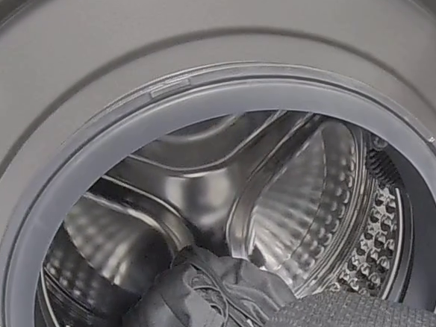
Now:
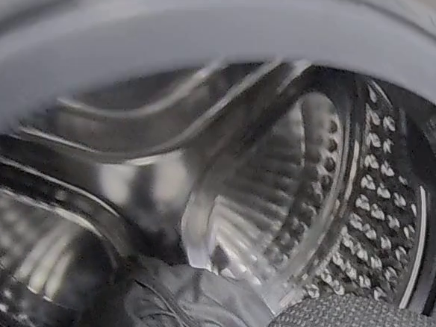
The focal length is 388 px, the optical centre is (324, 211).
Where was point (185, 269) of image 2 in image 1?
[229, 259]
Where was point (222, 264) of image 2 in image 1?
[258, 260]
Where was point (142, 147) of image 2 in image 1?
[196, 164]
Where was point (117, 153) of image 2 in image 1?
[177, 168]
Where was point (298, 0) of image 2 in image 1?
[288, 84]
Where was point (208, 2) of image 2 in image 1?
[249, 89]
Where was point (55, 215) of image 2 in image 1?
[128, 215]
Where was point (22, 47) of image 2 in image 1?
[174, 107]
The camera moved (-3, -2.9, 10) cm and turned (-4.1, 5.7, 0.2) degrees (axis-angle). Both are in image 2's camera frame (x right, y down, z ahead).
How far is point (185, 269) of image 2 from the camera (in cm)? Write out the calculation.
Same point in image 1: (229, 259)
Lens distortion: too large to triangulate
Depth by eye ≈ 35.6 cm
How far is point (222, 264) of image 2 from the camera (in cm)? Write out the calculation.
Same point in image 1: (258, 260)
Lens distortion: small
Corrected for the turn = (258, 260) rotated by (4.1, -5.7, -0.2) degrees = (218, 233)
Parallax in y = 233 - 264 = -31 px
Pixels from centre = 233 - 211 = 22 px
Depth = (focal length · move down - pixels from centre · move ahead) / parallax = (388 · (-2.9) - 22 · 10) / (-31) = (-1125.2 - 220) / (-31) = -1345.2 / (-31) = 43.4 cm
